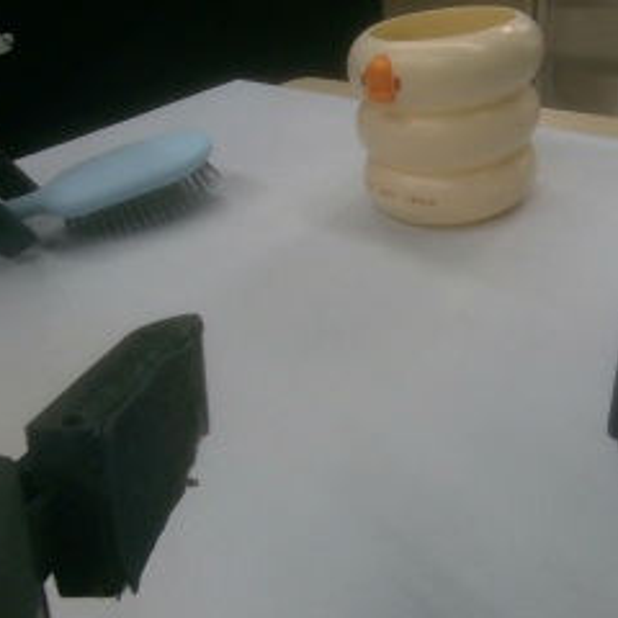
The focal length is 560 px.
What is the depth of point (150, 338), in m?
0.085
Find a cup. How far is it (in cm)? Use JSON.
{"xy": [446, 63], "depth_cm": 26.5}
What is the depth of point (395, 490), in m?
0.188
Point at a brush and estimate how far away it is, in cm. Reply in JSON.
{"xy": [127, 186], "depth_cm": 34.2}
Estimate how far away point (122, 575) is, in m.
0.067
